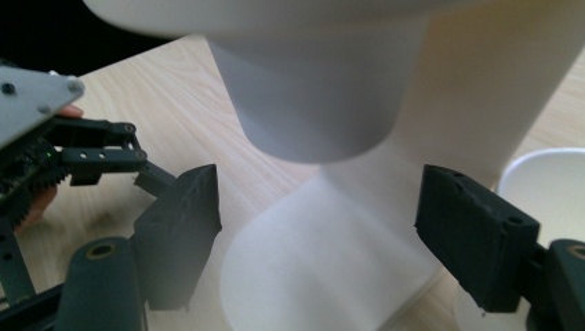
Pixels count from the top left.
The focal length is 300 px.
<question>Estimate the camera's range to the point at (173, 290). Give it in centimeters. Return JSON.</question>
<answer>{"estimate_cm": 6.7}</answer>
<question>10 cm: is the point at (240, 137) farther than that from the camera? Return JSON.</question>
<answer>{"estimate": true}</answer>
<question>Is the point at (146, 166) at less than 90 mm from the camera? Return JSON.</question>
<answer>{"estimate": false}</answer>
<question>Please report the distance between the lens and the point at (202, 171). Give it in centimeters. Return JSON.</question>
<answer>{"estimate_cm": 9.0}</answer>
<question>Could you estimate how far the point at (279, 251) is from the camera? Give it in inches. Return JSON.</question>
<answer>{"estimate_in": 7.7}</answer>
